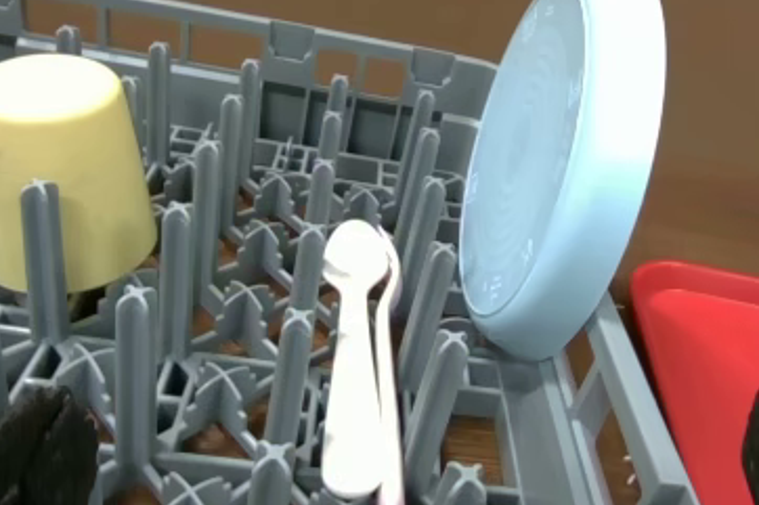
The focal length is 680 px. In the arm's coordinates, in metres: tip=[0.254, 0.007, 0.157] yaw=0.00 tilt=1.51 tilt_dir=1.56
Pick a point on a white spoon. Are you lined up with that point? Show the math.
White spoon: pixel (359, 353)
Where the gripper would land if lowered vertically: below the picture
Gap right in the picture ≈ 0.002 m
Gap up in the picture ≈ 0.151 m
Picture right, in the arm's axes = (cos(yaw), sin(yaw)) = (cos(0.00), sin(0.00)) = (1.000, 0.000)
Picture up, in the arm's axes = (-sin(yaw), cos(yaw)) = (0.000, 1.000)
Move = gap right × picture right + gap up × picture up = 0.002 × (1.000, 0.000) + 0.151 × (0.000, 1.000) = (0.002, 0.151) m
Target = tip + move = (0.254, 0.007) + (0.002, 0.151) = (0.256, 0.158) m
Length of the move = √(0.002² + 0.151²) = 0.151 m
Lined up (within 0.02 m)? 0.151 ≥ 0.02, so no
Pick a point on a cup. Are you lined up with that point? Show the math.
Cup: pixel (59, 174)
Where the gripper would land if lowered vertically: below the picture
Gap right in the picture ≈ -0.126 m
Gap up in the picture ≈ 0.163 m
Picture right, in the arm's axes = (cos(yaw), sin(yaw)) = (cos(0.00), sin(0.00)) = (1.000, 0.000)
Picture up, in the arm's axes = (-sin(yaw), cos(yaw)) = (0.000, 1.000)
Move = gap right × picture right + gap up × picture up = -0.126 × (1.000, 0.000) + 0.163 × (0.000, 1.000) = (-0.126, 0.163) m
Target = tip + move = (0.254, 0.007) + (-0.126, 0.163) = (0.128, 0.170) m
Length of the move = √((-0.126)² + 0.163²) = 0.206 m
Lined up (within 0.02 m)? 0.206 ≥ 0.02, so no
